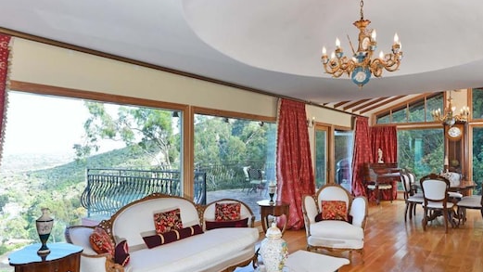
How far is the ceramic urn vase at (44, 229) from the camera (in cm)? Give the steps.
Edges: (44, 207), (44, 256)
Physical size ≈ 37.0 cm
Apparent size = 256 - 207 = 49 px
Focal length ≈ 310 px
Distance from the camera = focal length * physical size / apparent size = 310 * 37.0 / 49 = 234.1 cm
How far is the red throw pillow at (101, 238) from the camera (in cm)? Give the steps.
Edges: (100, 226), (100, 254)
Physical size ≈ 24.3 cm
Apparent size = 254 - 226 = 28 px
Distance from the camera = focal length * physical size / apparent size = 310 * 24.3 / 28 = 269.0 cm
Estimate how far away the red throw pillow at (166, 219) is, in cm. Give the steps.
Edges: (153, 223), (181, 218)
Physical size ≈ 32.1 cm
Apparent size = sqrt((181 - 153)^2 + (223 - 218)^2) = 28 px
Distance from the camera = focal length * physical size / apparent size = 310 * 32.1 / 28 = 355.4 cm
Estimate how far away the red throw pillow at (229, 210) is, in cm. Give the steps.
Edges: (214, 211), (241, 211)
Physical size ≈ 35.1 cm
Apparent size = 241 - 214 = 27 px
Distance from the camera = focal length * physical size / apparent size = 310 * 35.1 / 27 = 403.0 cm
